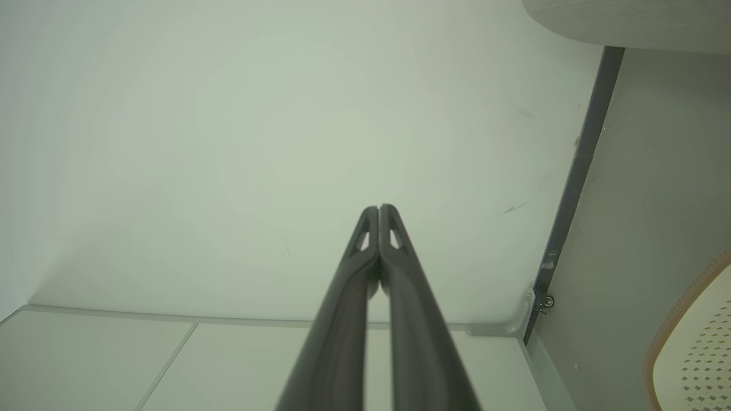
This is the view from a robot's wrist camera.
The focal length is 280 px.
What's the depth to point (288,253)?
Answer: 90.8 centimeters
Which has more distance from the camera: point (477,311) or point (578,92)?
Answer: point (477,311)
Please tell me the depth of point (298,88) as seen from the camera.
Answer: 66.5 centimeters
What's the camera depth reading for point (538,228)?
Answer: 82.7 centimeters
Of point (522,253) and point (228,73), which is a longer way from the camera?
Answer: point (522,253)
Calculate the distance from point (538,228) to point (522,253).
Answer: 9.7 centimeters
